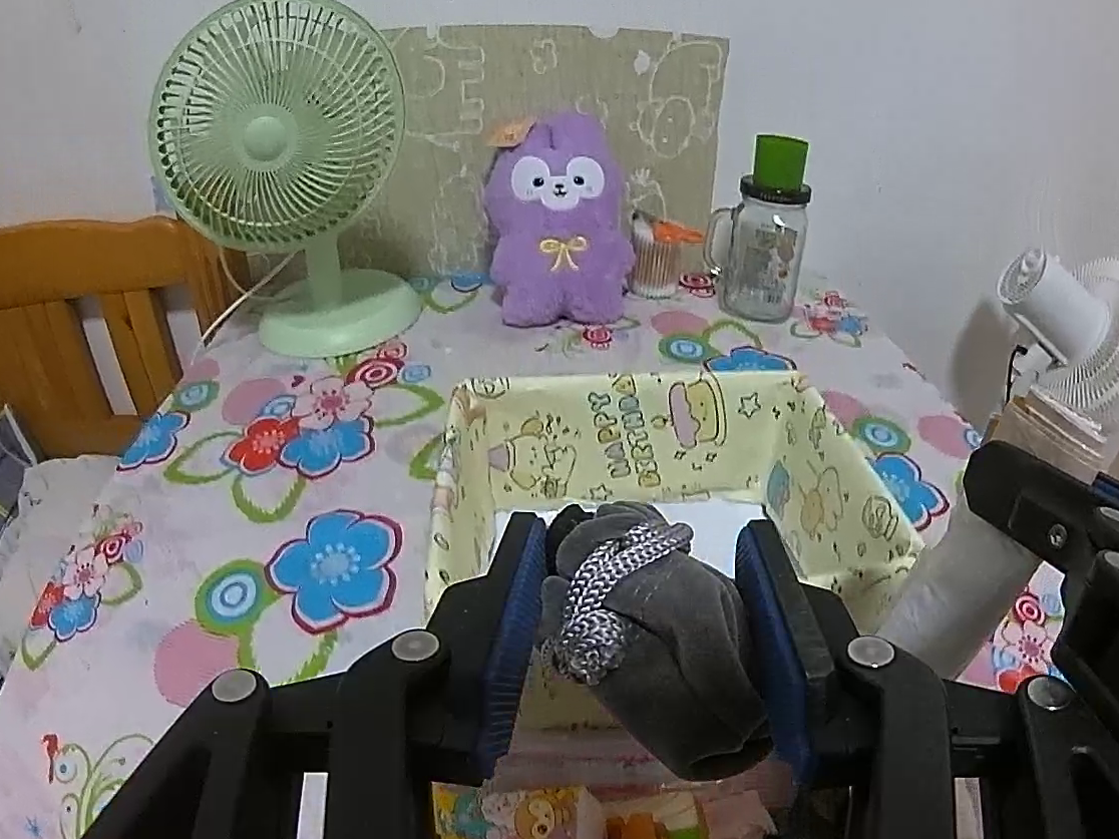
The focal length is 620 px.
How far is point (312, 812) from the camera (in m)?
0.186
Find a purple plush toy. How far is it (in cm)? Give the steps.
Pixel: (561, 262)
Opposite edges: (492, 225), (620, 213)
Apparent size = √((620 − 492)² + (225 − 213)²) = 129 px
Real size ≈ 12.4 cm
Distance = focal length × real size ÷ apparent size = 620 × 12.4 ÷ 129 = 59.6 cm
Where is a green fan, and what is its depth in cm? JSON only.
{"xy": [277, 107], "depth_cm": 35.8}
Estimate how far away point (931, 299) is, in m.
0.820
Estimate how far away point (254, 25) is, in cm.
32.9
